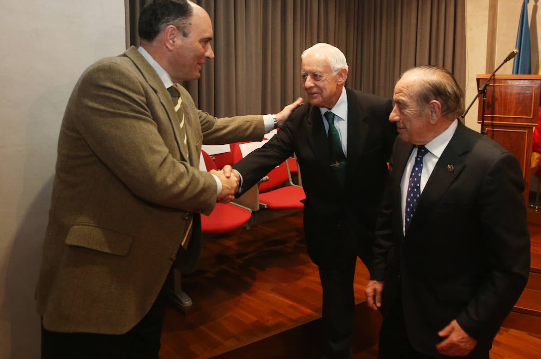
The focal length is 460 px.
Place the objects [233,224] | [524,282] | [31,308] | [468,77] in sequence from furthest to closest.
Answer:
[468,77] > [233,224] > [31,308] > [524,282]

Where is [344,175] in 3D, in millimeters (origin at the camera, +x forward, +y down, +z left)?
(1958, -17, -316)

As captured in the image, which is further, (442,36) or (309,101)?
(442,36)

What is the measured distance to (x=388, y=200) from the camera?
1.73 meters

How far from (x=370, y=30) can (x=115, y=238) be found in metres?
5.58

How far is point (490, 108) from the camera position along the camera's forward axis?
422cm

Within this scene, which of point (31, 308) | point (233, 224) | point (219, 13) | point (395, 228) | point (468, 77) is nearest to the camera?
point (395, 228)

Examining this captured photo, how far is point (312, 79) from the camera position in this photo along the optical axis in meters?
1.90

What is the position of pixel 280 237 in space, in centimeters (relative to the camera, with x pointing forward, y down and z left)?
(413, 52, -9)

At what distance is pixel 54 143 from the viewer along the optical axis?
1.89 meters

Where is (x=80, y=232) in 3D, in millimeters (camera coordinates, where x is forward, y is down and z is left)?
(1412, 157, 568)

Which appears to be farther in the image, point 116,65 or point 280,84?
point 280,84

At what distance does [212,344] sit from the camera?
246 cm

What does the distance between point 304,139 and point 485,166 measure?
0.85 metres

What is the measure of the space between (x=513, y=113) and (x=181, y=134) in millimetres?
3528

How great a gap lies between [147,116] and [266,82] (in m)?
3.89

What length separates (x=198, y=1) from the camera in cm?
444

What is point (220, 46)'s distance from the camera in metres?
4.63

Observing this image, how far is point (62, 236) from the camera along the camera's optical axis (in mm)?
1459

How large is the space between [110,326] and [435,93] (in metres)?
1.26

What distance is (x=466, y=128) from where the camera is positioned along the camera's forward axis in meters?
1.55

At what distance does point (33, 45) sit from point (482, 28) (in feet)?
16.3

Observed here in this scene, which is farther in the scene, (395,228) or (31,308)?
(31,308)
